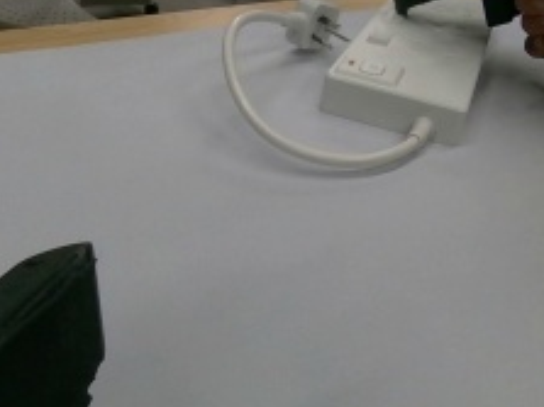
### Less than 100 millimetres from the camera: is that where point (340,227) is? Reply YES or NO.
NO

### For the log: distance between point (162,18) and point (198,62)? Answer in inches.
5.3 inches

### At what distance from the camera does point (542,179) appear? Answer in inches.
11.6 inches

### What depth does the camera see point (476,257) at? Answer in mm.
242 millimetres

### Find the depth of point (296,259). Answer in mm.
234 millimetres

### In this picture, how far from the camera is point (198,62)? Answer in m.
0.382 metres

